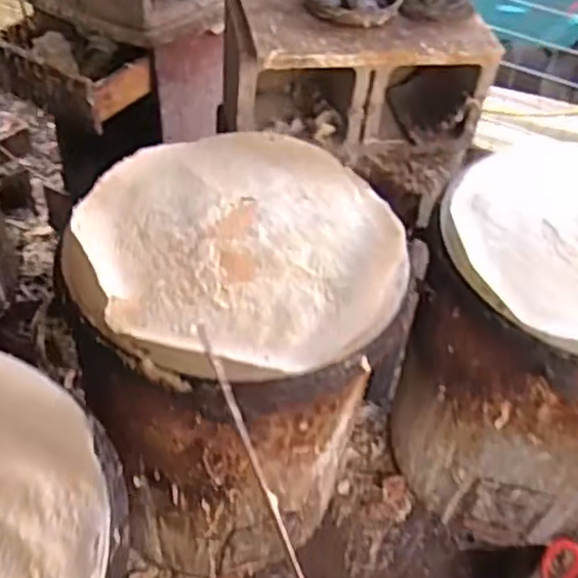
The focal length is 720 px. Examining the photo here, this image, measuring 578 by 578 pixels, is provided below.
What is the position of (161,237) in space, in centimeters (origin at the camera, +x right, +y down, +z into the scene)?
(-13.9, -5.7, 79.2)

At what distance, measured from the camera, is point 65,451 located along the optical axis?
0.599 metres

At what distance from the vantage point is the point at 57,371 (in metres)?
0.790

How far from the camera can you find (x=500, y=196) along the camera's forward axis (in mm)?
902

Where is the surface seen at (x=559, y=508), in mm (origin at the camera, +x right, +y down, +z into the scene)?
(376, 306, 1016)

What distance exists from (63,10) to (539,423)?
1162mm

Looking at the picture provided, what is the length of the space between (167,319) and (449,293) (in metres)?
0.343

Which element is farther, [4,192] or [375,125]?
[4,192]

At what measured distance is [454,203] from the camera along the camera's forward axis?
890 millimetres

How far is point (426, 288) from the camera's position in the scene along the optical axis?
939 millimetres

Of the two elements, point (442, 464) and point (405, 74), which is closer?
point (442, 464)

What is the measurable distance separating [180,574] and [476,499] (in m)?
0.426

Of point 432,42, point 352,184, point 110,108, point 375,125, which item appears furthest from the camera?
point 110,108

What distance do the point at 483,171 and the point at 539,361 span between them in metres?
0.283

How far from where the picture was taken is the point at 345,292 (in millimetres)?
753

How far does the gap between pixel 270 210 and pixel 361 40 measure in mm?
310

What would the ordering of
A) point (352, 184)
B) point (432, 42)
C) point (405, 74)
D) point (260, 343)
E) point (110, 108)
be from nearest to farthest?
point (260, 343)
point (352, 184)
point (432, 42)
point (405, 74)
point (110, 108)

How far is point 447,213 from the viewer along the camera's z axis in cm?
88.0

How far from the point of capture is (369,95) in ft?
3.450

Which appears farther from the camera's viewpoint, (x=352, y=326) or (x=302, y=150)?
(x=302, y=150)

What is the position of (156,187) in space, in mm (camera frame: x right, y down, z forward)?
(-157, -121, 854)

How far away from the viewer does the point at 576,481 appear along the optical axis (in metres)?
0.963

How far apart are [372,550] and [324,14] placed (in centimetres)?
81.0
